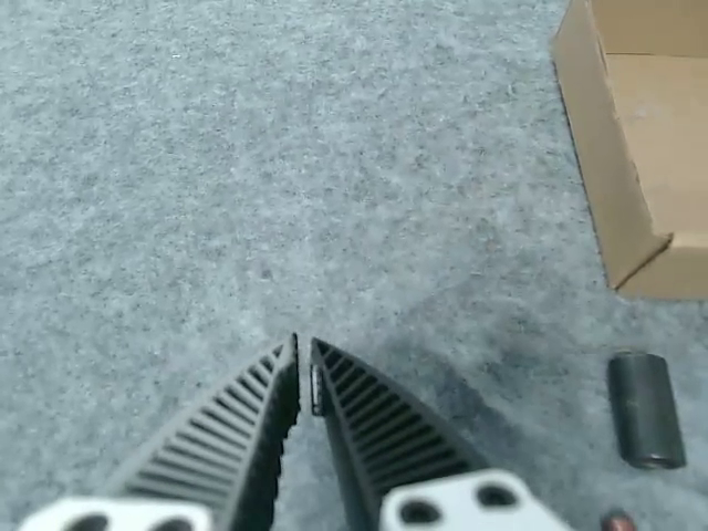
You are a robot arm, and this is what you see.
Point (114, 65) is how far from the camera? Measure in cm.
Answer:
27.5 cm
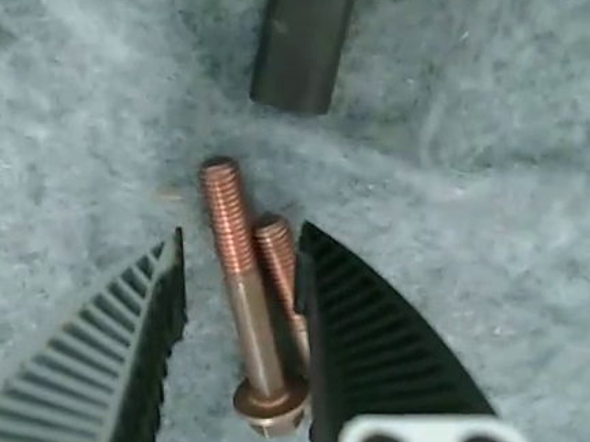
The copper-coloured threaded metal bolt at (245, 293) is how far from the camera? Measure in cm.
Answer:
15.9 cm
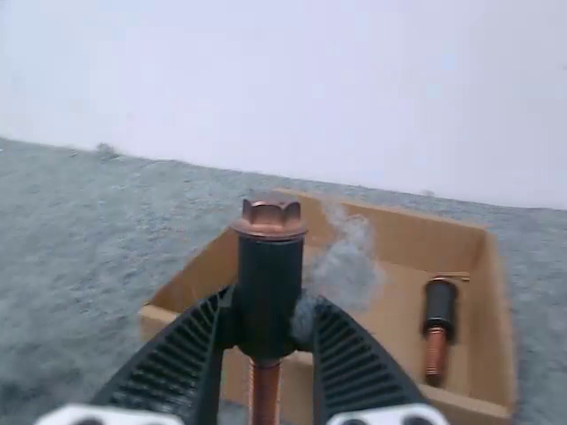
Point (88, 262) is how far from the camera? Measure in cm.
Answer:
30.3 cm
